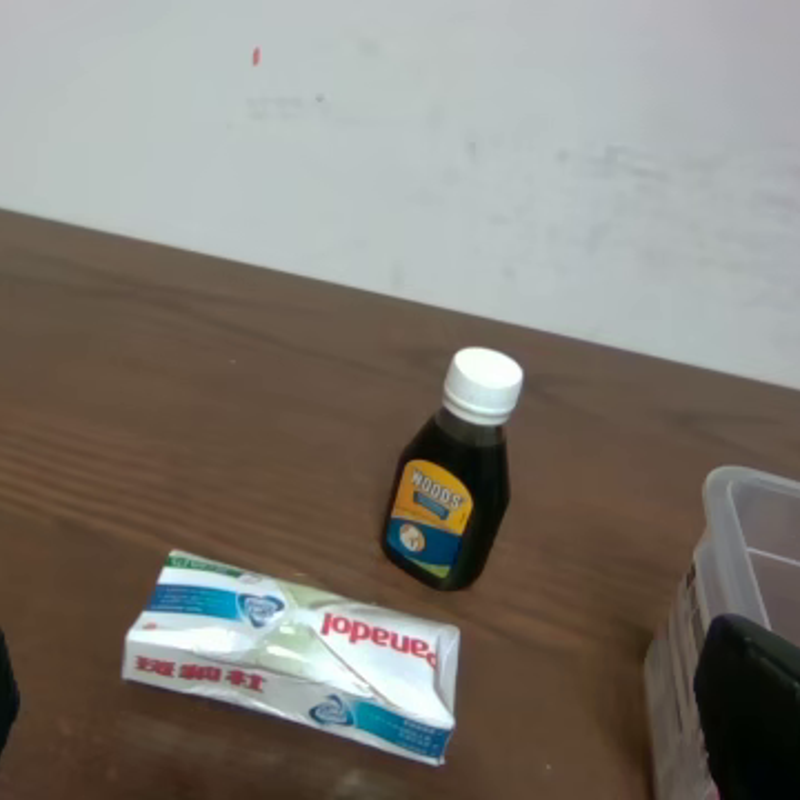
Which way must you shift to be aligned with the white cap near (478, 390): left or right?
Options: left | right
right
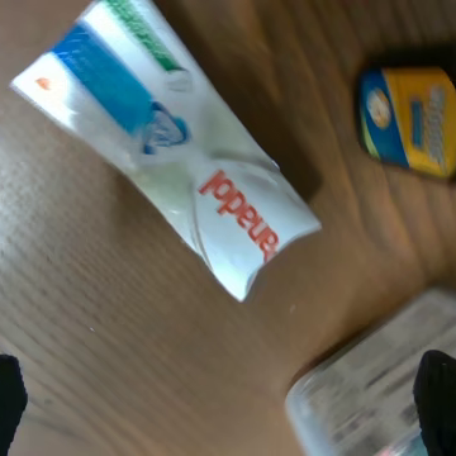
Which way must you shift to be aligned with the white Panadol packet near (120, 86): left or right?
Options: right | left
left
